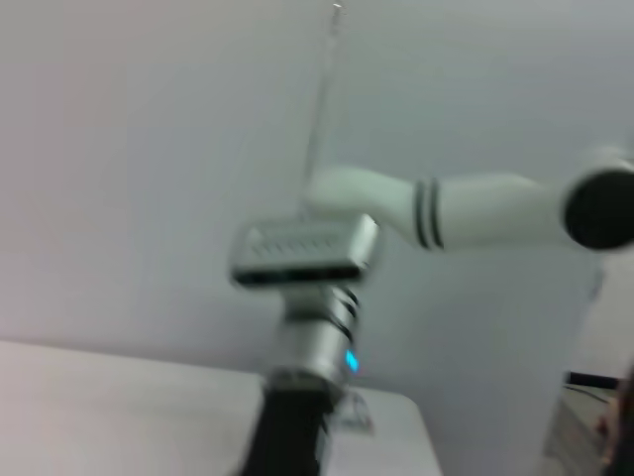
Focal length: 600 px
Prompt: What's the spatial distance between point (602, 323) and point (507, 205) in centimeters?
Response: 169 cm

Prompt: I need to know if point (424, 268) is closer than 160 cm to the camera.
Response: Yes

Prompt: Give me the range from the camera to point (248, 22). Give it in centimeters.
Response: 69 cm

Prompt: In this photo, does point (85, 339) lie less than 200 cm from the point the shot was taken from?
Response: Yes

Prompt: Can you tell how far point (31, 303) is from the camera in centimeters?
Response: 75 cm

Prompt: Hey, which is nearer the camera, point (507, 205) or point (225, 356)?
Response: Point (507, 205)

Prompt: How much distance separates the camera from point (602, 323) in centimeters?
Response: 197 cm

